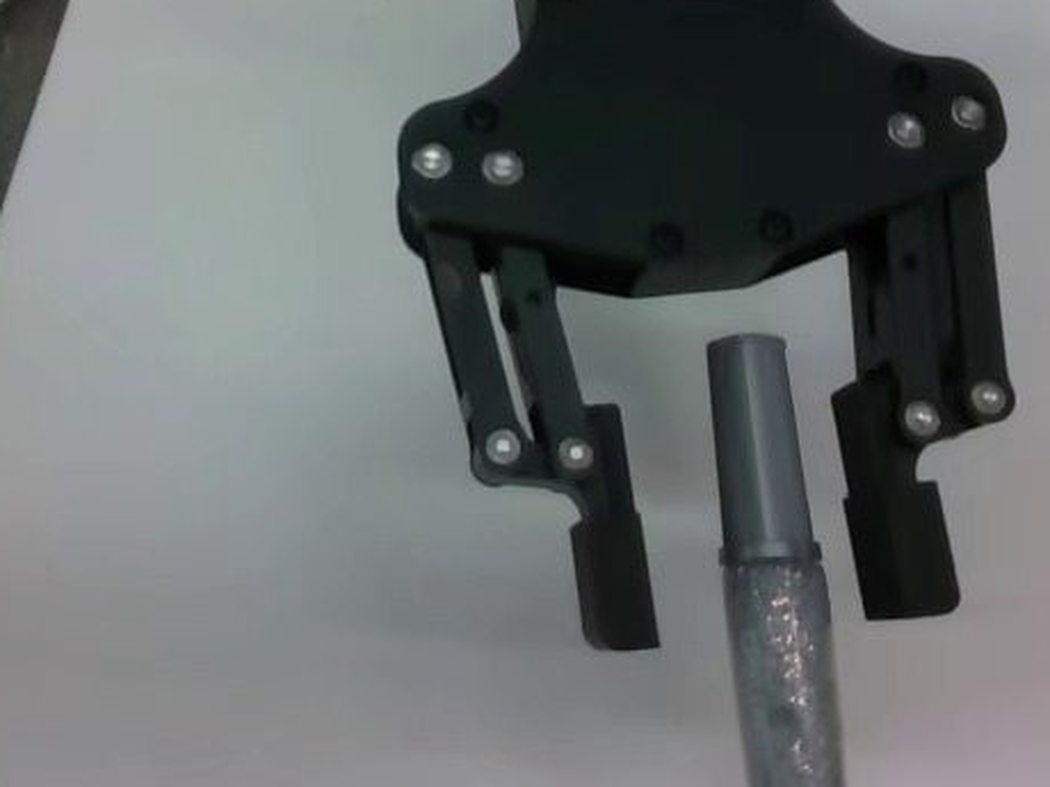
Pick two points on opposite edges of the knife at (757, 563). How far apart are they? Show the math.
Physical span ≈ 1.3 cm
Edge pixels: (721, 567), (819, 558)
Apparent span = √((819 - 721)² + (567 - 558)²) = 98 px
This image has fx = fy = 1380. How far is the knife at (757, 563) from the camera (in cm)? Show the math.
Depth = focal length × physical span / apparent span = 1380 × 1.3 / 98 = 18.3 cm
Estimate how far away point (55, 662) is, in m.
0.267
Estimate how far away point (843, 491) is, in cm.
28.9
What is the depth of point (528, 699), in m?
0.266
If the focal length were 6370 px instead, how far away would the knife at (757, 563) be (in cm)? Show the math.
Depth = focal length × physical span / apparent span = 6370 × 1.3 / 98 = 84.5 cm
